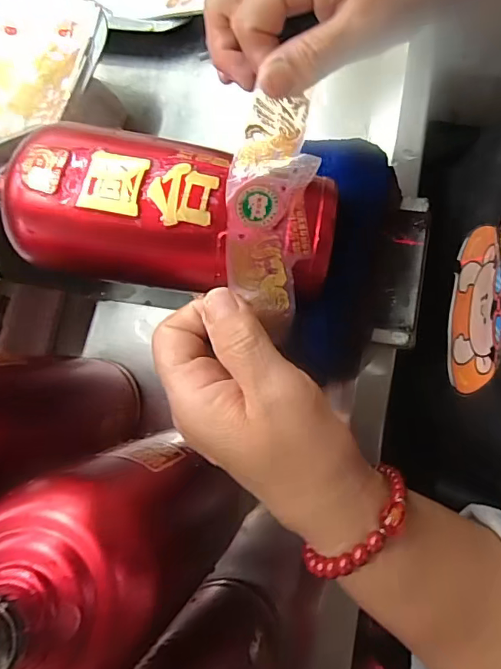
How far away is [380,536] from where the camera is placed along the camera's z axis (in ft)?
0.656

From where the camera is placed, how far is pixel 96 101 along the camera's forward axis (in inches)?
14.29

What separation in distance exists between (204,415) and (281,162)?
119 millimetres

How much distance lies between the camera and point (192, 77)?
0.398 meters

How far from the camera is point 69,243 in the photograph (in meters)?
0.258

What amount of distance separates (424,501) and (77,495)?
0.165 metres

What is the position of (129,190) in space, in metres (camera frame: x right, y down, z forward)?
(-0.055, -0.074, 0.228)

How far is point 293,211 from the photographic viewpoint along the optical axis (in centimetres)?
22.6

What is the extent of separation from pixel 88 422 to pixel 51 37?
276mm

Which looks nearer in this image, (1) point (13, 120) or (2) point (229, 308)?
(2) point (229, 308)

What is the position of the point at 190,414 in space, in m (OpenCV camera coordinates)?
(-0.020, 0.029, 0.208)

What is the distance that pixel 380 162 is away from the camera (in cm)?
28.4

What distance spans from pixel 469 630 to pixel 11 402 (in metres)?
0.252

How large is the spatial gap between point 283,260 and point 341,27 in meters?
0.115

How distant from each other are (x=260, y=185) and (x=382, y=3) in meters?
0.102

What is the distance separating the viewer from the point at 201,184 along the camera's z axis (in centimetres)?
22.7

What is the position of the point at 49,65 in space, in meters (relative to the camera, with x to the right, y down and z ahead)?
(-0.142, -0.203, 0.344)

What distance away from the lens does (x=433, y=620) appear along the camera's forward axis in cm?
21.0

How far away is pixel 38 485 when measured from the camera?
0.218 metres
